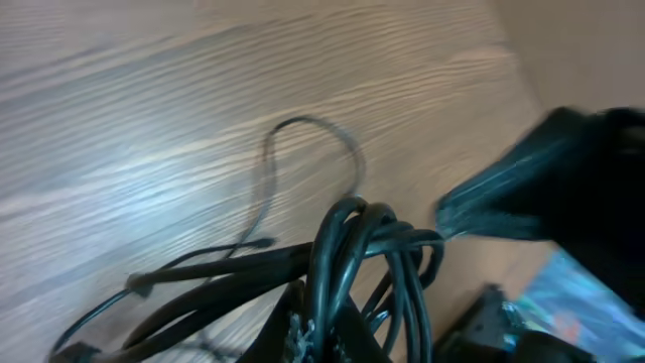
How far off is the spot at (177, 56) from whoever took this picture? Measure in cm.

35.9 cm

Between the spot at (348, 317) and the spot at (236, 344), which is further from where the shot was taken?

the spot at (236, 344)

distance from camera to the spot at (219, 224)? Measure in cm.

34.2 cm

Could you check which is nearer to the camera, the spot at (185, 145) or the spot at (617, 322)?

the spot at (185, 145)

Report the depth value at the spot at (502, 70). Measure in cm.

69.1 cm

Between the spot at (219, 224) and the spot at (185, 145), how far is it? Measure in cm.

8.9 cm

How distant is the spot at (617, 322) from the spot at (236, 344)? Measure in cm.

96.4 cm

